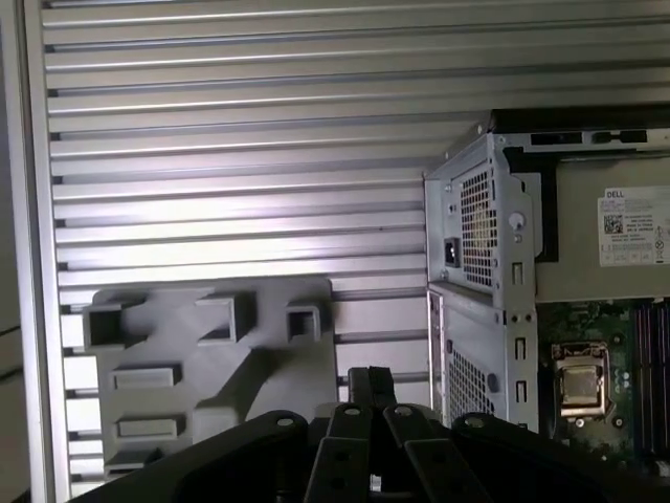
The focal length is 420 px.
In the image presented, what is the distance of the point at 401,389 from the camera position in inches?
15.01

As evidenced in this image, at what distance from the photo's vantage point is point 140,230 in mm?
379

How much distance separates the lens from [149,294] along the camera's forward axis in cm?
37.5

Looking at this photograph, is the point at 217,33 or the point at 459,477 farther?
the point at 217,33

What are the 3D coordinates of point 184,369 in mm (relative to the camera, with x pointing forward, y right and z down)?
(373, -137, 103)

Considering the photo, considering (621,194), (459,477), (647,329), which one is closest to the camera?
(459,477)

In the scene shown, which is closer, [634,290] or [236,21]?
[634,290]

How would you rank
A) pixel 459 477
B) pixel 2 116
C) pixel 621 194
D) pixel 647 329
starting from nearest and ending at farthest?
1. pixel 459 477
2. pixel 621 194
3. pixel 647 329
4. pixel 2 116

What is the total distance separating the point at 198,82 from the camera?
374 millimetres

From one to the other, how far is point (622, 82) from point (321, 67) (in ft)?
0.89

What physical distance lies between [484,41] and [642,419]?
36.8 cm

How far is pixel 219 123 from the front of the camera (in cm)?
37.5

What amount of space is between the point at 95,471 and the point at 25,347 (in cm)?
13.3

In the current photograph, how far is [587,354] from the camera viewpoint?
14.38 inches

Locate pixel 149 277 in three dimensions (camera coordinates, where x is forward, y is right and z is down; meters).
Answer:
(0.380, -0.172, 0.020)

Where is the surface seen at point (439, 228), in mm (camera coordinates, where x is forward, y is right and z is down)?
(365, 91, -24)

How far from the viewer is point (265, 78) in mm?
373

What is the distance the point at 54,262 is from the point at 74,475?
0.657 ft

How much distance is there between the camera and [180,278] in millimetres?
380

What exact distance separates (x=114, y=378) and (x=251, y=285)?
147 mm

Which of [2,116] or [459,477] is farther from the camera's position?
[2,116]

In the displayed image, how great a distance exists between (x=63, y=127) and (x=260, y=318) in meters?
0.25

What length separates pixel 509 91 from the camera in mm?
371
